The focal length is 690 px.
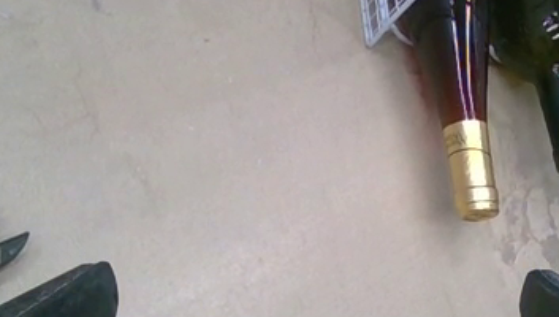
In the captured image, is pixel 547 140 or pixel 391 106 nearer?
pixel 391 106

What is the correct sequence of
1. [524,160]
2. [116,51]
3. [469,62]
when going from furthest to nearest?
[524,160] → [469,62] → [116,51]

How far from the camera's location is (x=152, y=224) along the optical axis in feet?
1.273

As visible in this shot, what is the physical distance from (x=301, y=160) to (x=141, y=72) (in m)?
0.112

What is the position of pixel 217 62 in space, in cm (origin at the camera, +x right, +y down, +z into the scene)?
(-3.8, -6.1, 44.6)

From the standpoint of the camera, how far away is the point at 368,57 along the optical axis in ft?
1.638

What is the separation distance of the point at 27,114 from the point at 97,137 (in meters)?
0.038

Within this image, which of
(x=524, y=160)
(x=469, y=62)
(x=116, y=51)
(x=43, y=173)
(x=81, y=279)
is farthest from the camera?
(x=524, y=160)

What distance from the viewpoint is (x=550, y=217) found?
19.97 inches

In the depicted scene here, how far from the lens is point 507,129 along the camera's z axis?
20.78 inches

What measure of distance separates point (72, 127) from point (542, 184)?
13.64 inches

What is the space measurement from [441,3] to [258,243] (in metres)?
0.209

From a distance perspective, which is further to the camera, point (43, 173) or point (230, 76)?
point (230, 76)

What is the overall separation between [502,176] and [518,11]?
12.5 centimetres

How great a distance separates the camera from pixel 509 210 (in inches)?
19.46

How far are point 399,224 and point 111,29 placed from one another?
0.722 ft

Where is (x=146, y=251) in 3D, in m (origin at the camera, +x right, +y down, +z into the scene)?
(-0.071, 0.050, 0.380)

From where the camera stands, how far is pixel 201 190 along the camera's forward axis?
1.334ft

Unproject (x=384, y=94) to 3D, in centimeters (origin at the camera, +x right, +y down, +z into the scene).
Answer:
(7.6, -4.6, 49.1)

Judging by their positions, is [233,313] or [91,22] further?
[91,22]

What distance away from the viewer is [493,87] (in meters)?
0.538

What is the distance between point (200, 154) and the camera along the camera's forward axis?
0.415 meters

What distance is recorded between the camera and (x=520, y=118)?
53.8 centimetres
